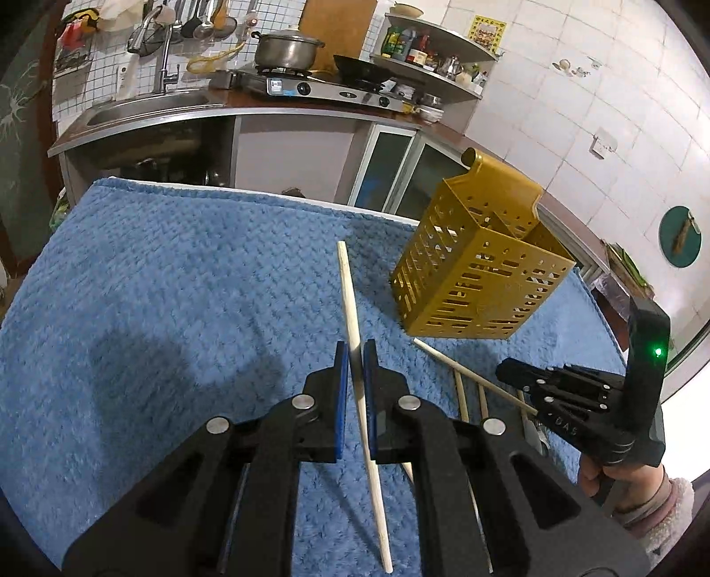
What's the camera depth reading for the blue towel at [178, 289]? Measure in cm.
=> 20.7cm.
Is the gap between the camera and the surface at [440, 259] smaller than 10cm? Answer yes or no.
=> No.
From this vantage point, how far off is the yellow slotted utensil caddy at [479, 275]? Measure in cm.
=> 20.3cm.
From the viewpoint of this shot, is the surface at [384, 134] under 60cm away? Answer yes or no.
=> No.
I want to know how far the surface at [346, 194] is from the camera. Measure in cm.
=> 129.0cm.
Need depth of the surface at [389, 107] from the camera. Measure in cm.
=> 106.2cm.
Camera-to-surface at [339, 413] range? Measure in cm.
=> 7.8cm.
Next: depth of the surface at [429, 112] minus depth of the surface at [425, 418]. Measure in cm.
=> 132.8cm.
